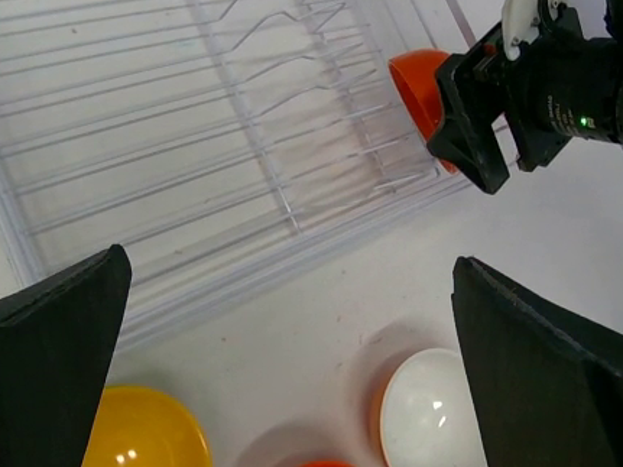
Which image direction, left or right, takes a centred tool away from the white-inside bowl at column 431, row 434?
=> left
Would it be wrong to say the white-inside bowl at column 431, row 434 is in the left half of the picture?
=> yes
